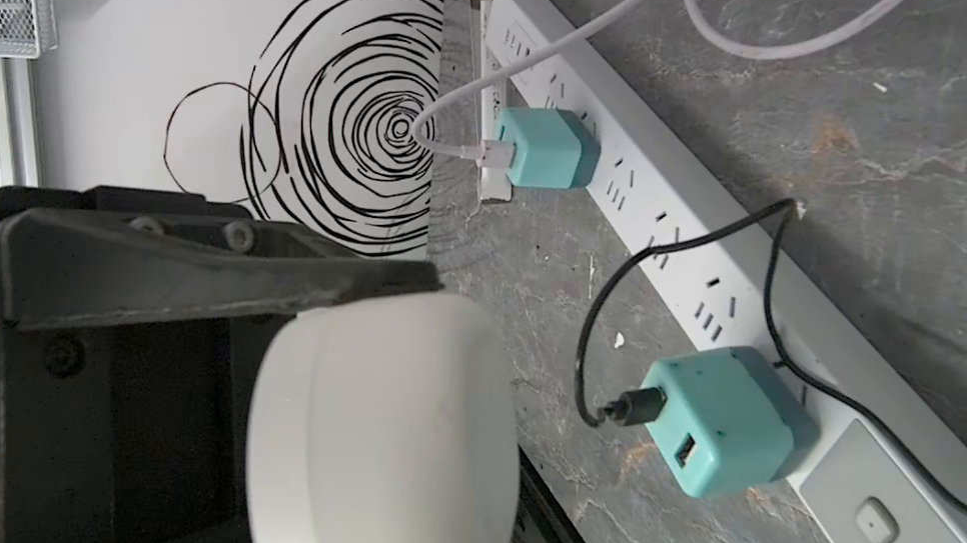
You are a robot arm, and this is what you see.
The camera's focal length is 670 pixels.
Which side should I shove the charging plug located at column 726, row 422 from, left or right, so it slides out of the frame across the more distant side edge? right
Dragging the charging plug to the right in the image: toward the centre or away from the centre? away from the centre
